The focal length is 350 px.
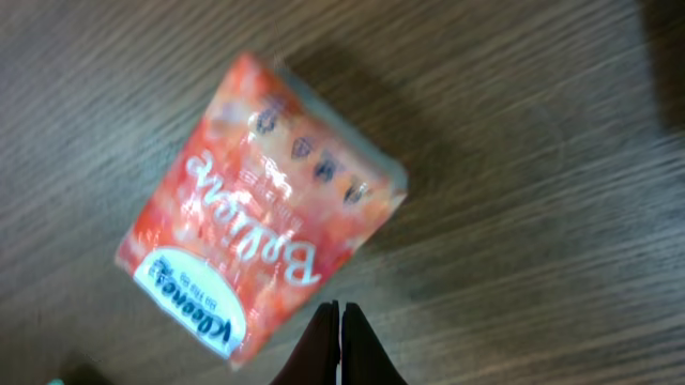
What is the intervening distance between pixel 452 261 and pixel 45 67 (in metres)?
0.15

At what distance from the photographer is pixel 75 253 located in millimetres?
137

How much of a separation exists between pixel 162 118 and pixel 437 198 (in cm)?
9.3

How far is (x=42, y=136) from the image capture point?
126 mm

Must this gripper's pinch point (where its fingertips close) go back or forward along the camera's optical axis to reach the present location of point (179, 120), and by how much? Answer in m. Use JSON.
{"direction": "forward", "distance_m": 0.019}

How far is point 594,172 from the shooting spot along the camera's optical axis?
3.69 inches

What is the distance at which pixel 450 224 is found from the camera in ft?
0.34

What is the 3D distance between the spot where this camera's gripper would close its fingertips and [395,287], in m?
0.03

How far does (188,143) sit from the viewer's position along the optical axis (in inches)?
3.39

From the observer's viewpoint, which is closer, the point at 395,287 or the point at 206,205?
the point at 206,205

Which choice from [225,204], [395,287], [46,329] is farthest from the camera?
[46,329]

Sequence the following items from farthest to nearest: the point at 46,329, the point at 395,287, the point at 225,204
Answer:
the point at 46,329 > the point at 395,287 > the point at 225,204

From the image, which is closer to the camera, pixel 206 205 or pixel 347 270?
pixel 206 205

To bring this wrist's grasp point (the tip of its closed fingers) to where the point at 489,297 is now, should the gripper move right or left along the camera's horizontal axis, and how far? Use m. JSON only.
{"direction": "right", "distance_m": 0.047}

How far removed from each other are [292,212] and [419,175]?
0.04 metres

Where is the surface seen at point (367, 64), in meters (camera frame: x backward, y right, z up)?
(-0.098, 0.008, 0.036)

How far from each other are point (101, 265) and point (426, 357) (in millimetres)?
128

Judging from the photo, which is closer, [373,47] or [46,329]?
[373,47]

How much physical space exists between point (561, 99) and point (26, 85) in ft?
0.57

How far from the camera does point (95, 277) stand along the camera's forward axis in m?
0.14

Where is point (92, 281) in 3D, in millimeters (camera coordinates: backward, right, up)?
(-139, -100, -37)

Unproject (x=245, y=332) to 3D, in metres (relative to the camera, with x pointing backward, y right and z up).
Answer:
(-0.092, -0.025, -0.037)

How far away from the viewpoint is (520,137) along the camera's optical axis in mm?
95

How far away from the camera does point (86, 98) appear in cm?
11.9

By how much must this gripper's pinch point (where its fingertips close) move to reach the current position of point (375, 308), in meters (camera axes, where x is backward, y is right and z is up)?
(-0.022, 0.012, -0.005)

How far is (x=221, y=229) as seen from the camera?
8.6 cm

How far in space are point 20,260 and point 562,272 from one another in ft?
0.67
